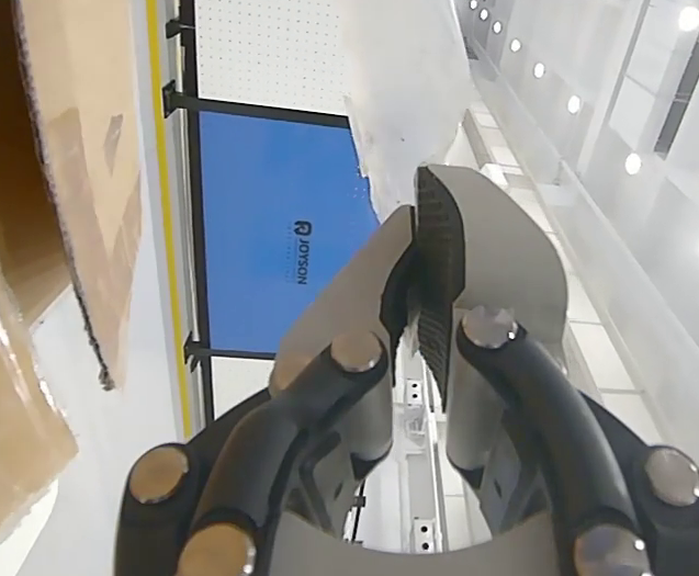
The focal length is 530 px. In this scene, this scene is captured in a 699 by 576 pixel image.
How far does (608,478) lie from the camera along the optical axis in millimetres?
66

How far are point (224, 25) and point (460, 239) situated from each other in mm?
2377

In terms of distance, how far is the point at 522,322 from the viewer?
91 millimetres

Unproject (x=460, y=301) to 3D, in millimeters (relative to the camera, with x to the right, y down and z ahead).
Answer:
(19, 3, 93)

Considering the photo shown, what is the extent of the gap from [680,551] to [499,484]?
0.028 metres

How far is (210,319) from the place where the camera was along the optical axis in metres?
3.146

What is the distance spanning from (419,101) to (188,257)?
2.941 meters

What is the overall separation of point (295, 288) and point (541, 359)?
2911mm

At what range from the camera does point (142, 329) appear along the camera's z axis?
263.0 centimetres

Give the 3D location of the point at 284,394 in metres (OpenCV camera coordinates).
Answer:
(-0.009, 0.015, 0.083)

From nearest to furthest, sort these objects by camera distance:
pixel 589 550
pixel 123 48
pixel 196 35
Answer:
1. pixel 589 550
2. pixel 123 48
3. pixel 196 35

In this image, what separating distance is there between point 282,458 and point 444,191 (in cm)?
5.7

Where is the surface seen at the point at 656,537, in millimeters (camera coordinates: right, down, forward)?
(37, 30, 65)

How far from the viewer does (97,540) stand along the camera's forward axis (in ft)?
8.143

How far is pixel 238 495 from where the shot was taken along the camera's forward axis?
7.1 cm

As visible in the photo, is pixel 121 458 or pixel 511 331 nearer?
pixel 511 331

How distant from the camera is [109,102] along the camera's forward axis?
7.71 inches

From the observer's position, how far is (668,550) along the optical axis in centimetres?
6.3

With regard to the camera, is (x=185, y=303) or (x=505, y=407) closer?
(x=505, y=407)

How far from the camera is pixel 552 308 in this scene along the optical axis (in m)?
0.092

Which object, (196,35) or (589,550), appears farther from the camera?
(196,35)

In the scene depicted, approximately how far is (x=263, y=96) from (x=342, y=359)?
8.015 feet

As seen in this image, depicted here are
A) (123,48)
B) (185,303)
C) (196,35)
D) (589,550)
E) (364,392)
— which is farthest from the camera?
(185,303)
